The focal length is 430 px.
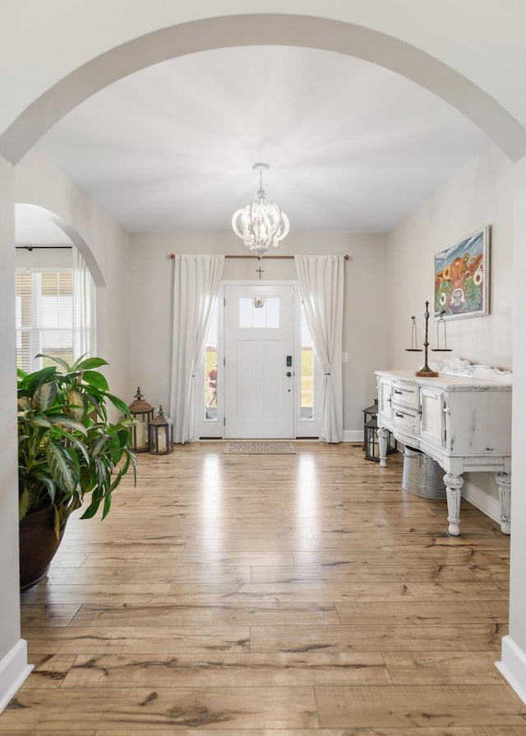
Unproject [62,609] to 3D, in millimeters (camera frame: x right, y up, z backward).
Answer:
(-917, -1105, -1955)

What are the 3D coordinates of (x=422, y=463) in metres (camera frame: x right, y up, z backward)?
(1.26, -0.76, -3.39)

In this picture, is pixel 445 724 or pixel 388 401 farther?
pixel 388 401

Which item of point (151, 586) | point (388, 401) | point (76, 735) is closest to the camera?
point (76, 735)

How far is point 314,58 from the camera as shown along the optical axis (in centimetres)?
217

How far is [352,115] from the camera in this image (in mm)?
2672

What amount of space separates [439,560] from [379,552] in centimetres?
32

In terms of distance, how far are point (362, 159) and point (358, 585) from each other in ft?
9.76

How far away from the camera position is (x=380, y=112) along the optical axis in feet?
8.66

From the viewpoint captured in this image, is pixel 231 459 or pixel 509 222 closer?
pixel 509 222

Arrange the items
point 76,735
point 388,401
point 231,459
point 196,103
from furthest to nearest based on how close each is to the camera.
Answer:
1. point 231,459
2. point 388,401
3. point 196,103
4. point 76,735

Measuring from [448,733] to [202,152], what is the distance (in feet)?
11.4

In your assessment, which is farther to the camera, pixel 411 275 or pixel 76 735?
pixel 411 275

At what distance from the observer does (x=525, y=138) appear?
1.41 meters

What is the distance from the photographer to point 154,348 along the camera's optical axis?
5.40 metres

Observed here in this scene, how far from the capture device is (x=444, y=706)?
1.42 meters

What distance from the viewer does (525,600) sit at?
1.50m

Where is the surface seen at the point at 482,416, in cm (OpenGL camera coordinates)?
(135, -30, -262)

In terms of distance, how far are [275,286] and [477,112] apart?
13.0 feet

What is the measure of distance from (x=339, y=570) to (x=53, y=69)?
2.49 m

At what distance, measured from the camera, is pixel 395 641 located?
5.66ft

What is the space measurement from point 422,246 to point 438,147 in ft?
4.17

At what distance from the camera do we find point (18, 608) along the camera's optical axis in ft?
5.24
